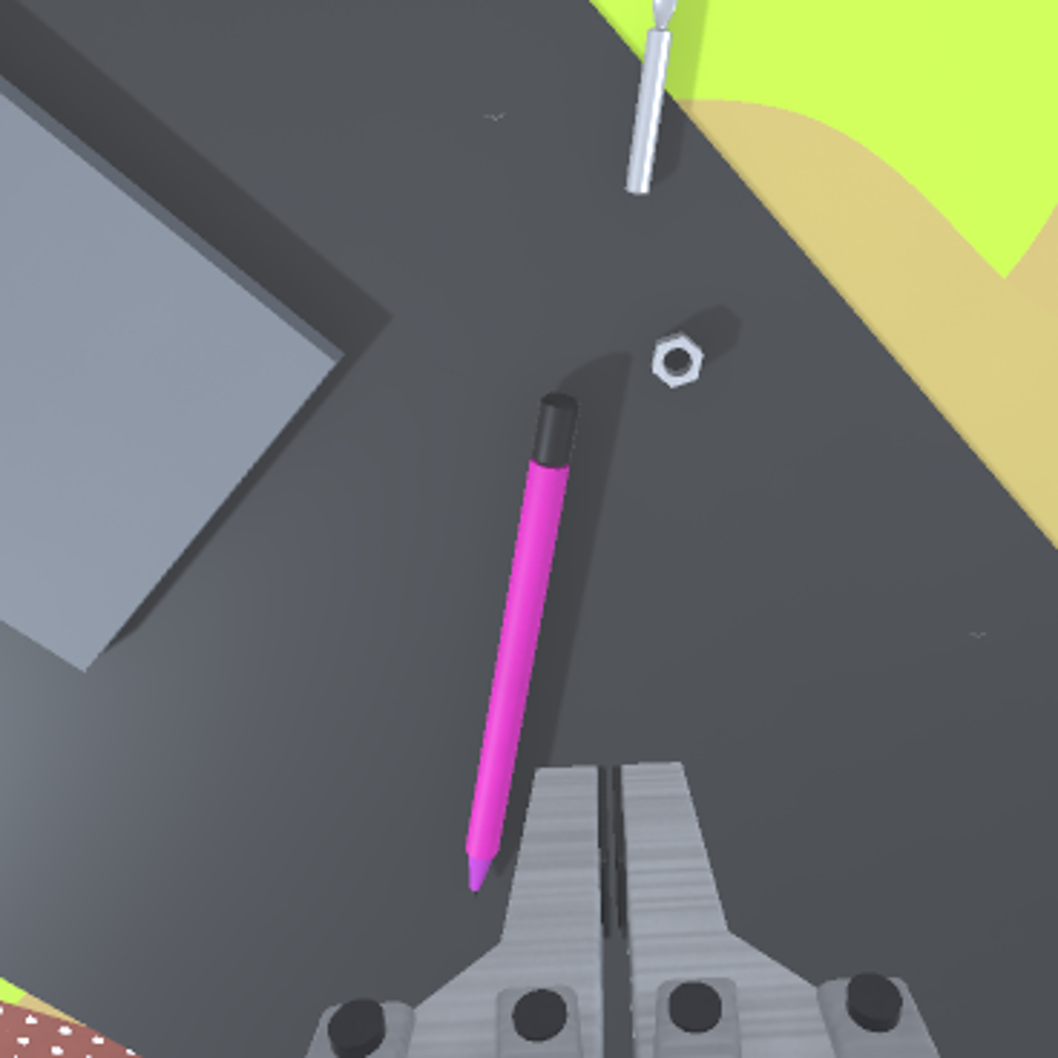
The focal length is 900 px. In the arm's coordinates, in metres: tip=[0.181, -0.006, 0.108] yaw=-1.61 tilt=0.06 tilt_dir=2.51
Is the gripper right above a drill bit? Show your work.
Drill bit: pixel (654, 79)
Going straight down, the gripper lands at: (613, 486)
Error right in the image ~ 0.010 m
Error up in the image ~ 0.083 m
Image right, in the arm's axes = (cos(yaw), sin(yaw)) = (cos(-1.61), sin(-1.61)) = (-0.039, -0.999)
Image up, in the arm's axes = (-sin(yaw), cos(yaw)) = (0.999, -0.039)
Move = error right * image right + error up * image up = 0.010 * (-0.039, -0.999) + 0.083 * (0.999, -0.039) = (0.083, -0.013) m
Goal = tip + move = (0.181, -0.006) + (0.083, -0.013) = (0.264, -0.019) m
Length of the move = sqrt(0.083**2 + (-0.013)**2) = 0.084 m
Lined up (within 0.02 m)? 0.084 >= 0.02, so no
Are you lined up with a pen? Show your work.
Pen: pixel (521, 625)
Going straight down, the gripper lands at: (613, 486)
Error right in the image ~ -0.022 m
Error up in the image ~ -0.031 m
Image right, in the arm's axes = (cos(yaw), sin(yaw)) = (cos(-1.61), sin(-1.61)) = (-0.039, -0.999)
Image up, in the arm's axes = (-sin(yaw), cos(yaw)) = (0.999, -0.039)
Move = error right * image right + error up * image up = -0.022 * (-0.039, -0.999) + (-0.031) * (0.999, -0.039) = (-0.030, 0.023) m
Goal = tip + move = (0.181, -0.006) + (-0.030, 0.023) = (0.151, 0.017) m
Length of the move = sqrt((-0.030)**2 + 0.023**2) = 0.038 m
Lined up (within 0.02 m)? 0.038 >= 0.02, so no
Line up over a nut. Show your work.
Nut: pixel (685, 372)
Going straight down, the gripper lands at: (613, 486)
Error right in the image ~ 0.016 m
Error up in the image ~ 0.028 m
Image right, in the arm's axes = (cos(yaw), sin(yaw)) = (cos(-1.61), sin(-1.61)) = (-0.039, -0.999)
Image up, in the arm's axes = (-sin(yaw), cos(yaw)) = (0.999, -0.039)
Move = error right * image right + error up * image up = 0.016 * (-0.039, -0.999) + 0.028 * (0.999, -0.039) = (0.027, -0.017) m
Goal = tip + move = (0.181, -0.006) + (0.027, -0.017) = (0.208, -0.023) m
Length of the move = sqrt(0.027**2 + (-0.017)**2) = 0.032 m
Lined up before moving (within 0.02 m)? 0.032 >= 0.02, so no
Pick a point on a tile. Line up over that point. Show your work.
Tile: pixel (58, 357)
Going straight down, the gripper lands at: (613, 486)
Error right in the image ~ -0.113 m
Error up in the image ~ 0.035 m
Image right, in the arm's axes = (cos(yaw), sin(yaw)) = (cos(-1.61), sin(-1.61)) = (-0.039, -0.999)
Image up, in the arm's axes = (-sin(yaw), cos(yaw)) = (0.999, -0.039)
Move = error right * image right + error up * image up = -0.113 * (-0.039, -0.999) + 0.035 * (0.999, -0.039) = (0.039, 0.112) m
Goal = tip + move = (0.181, -0.006) + (0.039, 0.112) = (0.220, 0.106) m
Length of the move = sqrt(0.039**2 + 0.112**2) = 0.119 m
Lined up before moving (within 0.02 m)? 0.119 >= 0.02, so no
